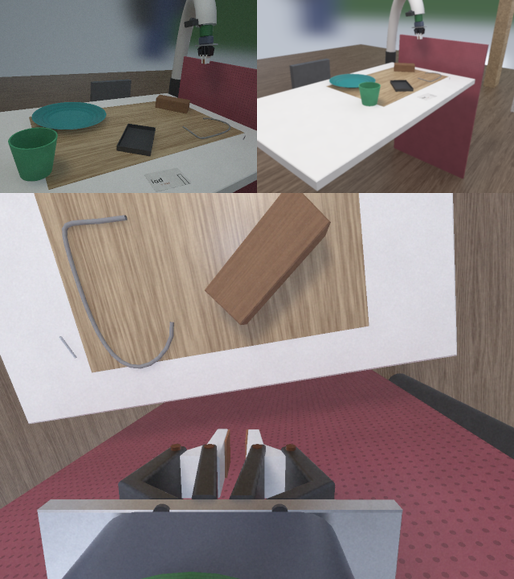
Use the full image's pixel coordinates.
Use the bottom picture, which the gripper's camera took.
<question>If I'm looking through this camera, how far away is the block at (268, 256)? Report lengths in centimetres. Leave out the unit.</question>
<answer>25.8</answer>
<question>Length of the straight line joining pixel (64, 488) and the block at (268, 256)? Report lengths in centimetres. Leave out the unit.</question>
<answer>42.0</answer>
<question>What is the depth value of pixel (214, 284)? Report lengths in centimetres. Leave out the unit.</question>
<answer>27.1</answer>
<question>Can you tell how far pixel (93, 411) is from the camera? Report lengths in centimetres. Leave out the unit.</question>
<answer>38.0</answer>
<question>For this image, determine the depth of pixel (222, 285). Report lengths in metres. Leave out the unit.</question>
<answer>0.271</answer>
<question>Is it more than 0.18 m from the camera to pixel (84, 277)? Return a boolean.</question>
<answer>True</answer>
